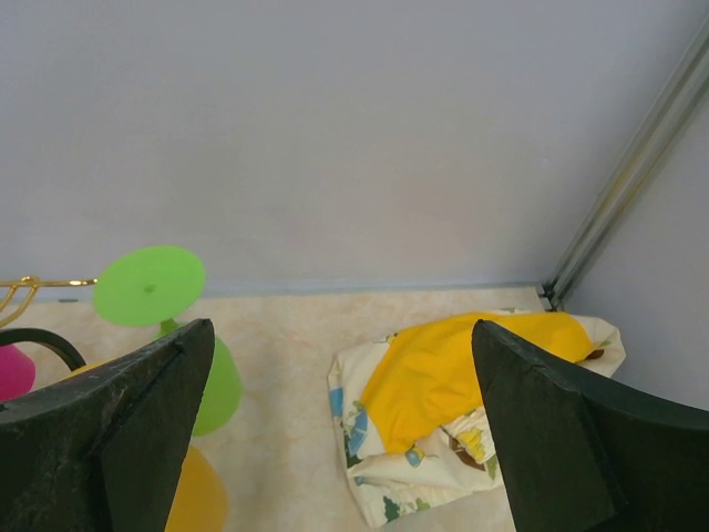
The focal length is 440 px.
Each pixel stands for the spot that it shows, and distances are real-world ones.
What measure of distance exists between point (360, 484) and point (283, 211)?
33.0 centimetres

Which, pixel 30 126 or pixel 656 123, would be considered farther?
pixel 656 123

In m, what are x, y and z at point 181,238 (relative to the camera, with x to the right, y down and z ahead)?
(-0.230, -0.041, 0.575)

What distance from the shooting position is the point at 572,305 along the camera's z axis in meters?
0.68

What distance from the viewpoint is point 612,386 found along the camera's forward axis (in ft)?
0.29

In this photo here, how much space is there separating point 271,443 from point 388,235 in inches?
11.89

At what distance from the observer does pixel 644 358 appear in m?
0.54

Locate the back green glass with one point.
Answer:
[150,286]

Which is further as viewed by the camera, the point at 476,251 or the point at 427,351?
the point at 476,251

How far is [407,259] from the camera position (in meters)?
0.64

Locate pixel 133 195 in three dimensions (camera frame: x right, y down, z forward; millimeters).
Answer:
(-266, -89, 519)

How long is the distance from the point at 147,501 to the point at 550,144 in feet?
1.76

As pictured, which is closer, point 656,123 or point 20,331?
point 20,331

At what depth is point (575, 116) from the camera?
0.49 meters

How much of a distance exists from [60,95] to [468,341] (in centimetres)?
51.6

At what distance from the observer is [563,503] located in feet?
0.29

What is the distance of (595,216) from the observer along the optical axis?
0.59 meters

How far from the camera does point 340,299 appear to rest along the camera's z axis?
2.084ft
